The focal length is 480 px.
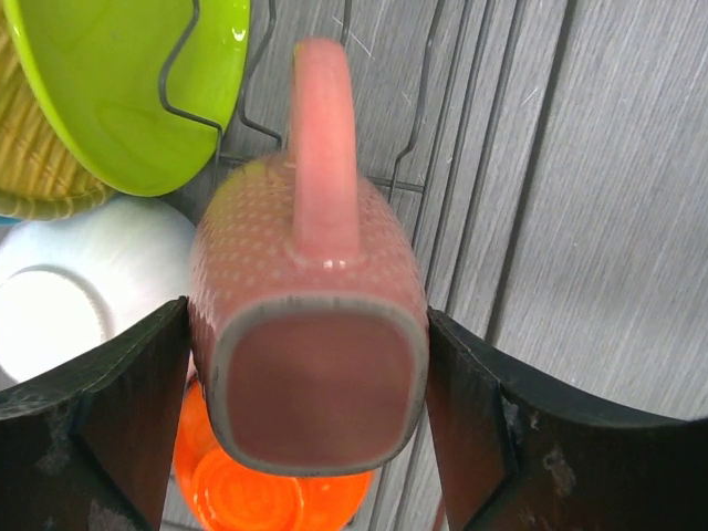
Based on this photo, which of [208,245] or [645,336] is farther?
[645,336]

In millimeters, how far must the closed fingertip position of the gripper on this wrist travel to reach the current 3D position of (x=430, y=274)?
131

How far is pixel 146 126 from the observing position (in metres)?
0.180

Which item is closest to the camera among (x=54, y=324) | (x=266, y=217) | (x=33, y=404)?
(x=33, y=404)

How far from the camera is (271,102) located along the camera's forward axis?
10.08 inches

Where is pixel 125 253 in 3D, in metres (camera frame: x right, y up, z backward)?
(-0.099, 0.005, -0.198)

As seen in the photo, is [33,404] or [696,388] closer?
[33,404]

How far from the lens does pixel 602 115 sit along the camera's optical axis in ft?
0.814

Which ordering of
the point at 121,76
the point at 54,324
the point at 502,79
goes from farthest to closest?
the point at 502,79 > the point at 54,324 > the point at 121,76

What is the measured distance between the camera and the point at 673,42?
0.241 metres

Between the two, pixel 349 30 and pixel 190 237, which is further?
pixel 349 30

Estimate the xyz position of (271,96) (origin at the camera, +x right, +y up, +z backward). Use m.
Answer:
(-0.045, 0.091, -0.256)

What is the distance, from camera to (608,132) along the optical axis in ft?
0.818

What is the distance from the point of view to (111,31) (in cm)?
15.1

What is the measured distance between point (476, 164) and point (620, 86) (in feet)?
0.252

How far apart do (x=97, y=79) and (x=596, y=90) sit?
0.227 meters

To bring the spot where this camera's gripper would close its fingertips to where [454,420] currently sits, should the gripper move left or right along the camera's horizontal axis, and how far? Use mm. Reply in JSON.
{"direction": "right", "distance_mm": 39}

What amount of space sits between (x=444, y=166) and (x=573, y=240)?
0.255 ft

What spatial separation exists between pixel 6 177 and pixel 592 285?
0.270 metres

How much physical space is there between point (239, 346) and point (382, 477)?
0.723 ft

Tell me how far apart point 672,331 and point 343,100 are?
236mm

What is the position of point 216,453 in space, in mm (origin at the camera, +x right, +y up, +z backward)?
(-60, -82, -203)

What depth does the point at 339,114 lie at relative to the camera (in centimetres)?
11.4

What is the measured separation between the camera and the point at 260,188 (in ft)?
0.414

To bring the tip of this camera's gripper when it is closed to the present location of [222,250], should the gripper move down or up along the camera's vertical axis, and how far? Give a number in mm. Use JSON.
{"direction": "up", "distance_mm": 21}

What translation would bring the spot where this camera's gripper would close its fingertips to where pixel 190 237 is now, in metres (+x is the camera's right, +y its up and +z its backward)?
(-0.065, 0.031, -0.080)

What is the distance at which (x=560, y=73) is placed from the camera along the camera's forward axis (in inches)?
9.70
